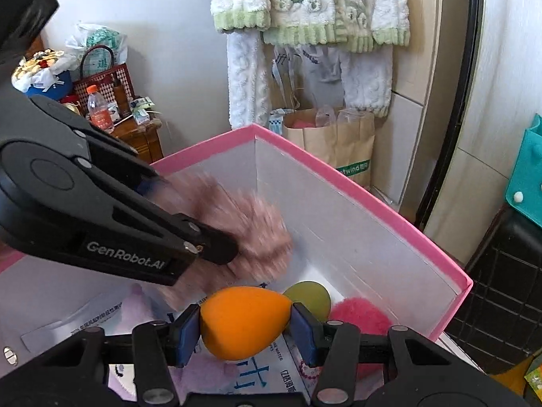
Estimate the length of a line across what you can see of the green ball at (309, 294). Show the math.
Physical size ~ 3.2 cm
Endpoints: (295, 284), (330, 310)
Size in the image = sqrt((330 - 295)**2 + (310 - 284)**2) = 44 px
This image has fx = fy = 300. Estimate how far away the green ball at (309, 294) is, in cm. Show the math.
Depth = focal length * physical size / size in the image = 300 * 3.2 / 44 = 21.8 cm
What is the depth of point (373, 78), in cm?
80.1
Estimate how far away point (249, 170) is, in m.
0.262
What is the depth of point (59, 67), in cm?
69.1
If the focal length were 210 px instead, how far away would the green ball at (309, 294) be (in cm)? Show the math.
Depth = focal length * physical size / size in the image = 210 * 3.2 / 44 = 15.3 cm
